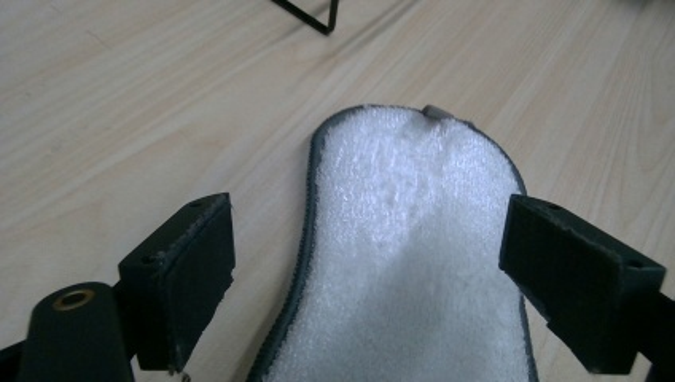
What's the distance from my viewpoint to pixel (403, 80)? -> around 18.9 centimeters
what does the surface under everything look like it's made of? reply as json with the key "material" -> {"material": "light wood or wood-effect laminate"}
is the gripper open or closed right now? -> the gripper is open, with a wide gap between its two jaws.
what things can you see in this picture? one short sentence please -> there's a fuzzy white pad with dark edging, two black gripper jaws and part of a thin black wire frame on a pale wood-look surface.
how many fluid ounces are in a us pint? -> there are 16 us fluid ounces in a us pint.
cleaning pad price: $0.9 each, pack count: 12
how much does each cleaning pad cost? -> $0.9 each
